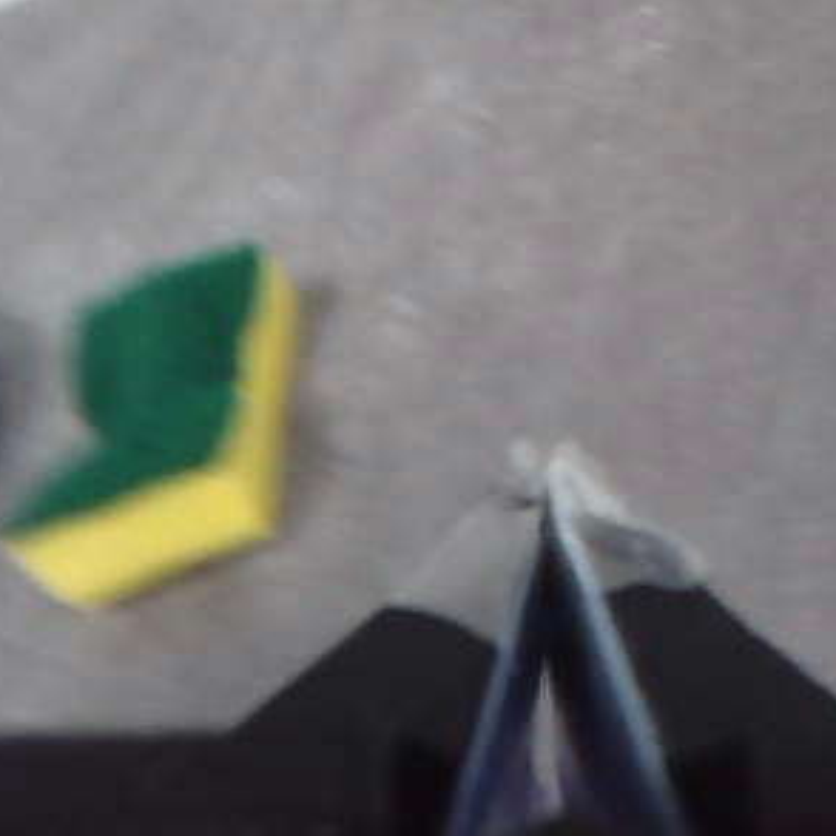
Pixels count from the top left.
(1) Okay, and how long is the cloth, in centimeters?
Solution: 11.0 centimetres
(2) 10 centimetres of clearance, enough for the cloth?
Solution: yes
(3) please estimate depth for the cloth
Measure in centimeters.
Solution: 33.8 centimetres
